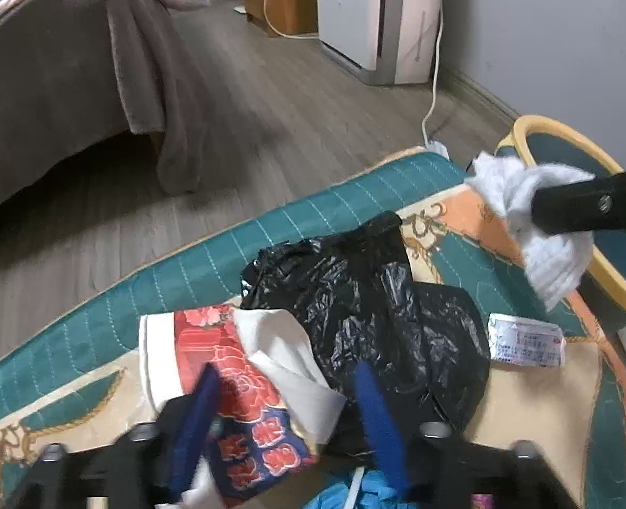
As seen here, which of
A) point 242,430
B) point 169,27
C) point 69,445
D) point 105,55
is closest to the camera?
point 242,430

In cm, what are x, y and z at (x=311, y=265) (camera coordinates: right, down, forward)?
(-0.1, 0.6, 16.3)

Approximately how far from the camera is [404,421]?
0.07 metres

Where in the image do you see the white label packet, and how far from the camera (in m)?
(526, 343), 0.157 m

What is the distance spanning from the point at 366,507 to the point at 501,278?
0.17 m

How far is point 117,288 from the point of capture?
0.19m

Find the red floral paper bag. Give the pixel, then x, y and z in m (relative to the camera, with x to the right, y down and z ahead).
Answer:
[249,415], at (-0.022, 0.056, 0.102)

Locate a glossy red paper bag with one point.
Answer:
(249,389)

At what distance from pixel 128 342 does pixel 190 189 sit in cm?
47.3

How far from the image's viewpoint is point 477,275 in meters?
0.20

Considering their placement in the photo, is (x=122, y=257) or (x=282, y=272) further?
(x=122, y=257)

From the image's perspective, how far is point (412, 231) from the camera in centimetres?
21.2

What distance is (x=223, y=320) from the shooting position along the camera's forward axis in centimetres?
12.5

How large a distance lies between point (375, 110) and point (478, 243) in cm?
66.8

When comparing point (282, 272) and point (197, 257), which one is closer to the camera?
point (282, 272)

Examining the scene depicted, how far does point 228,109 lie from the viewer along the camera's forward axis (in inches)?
30.74

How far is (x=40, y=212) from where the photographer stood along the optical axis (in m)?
0.58

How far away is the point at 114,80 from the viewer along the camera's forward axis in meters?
0.40

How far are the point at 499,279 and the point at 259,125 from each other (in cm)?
66.8

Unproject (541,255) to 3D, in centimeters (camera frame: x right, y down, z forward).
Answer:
(9.3, -0.2, 10.8)

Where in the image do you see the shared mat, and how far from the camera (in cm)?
(206, 278), 18.7 cm
